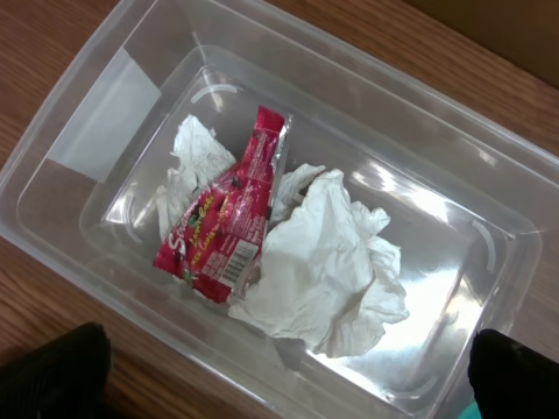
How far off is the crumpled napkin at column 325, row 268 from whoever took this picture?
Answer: It's about 26.4 centimeters away.
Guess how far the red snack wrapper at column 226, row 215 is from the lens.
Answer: Roughly 26.8 centimeters from the viewpoint.
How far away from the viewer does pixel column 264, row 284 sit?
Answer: About 26.3 centimeters.
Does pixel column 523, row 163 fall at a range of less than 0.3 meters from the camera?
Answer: yep
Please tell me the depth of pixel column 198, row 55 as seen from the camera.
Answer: Somewhere near 30.6 centimeters.
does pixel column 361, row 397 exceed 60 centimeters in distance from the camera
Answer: nope
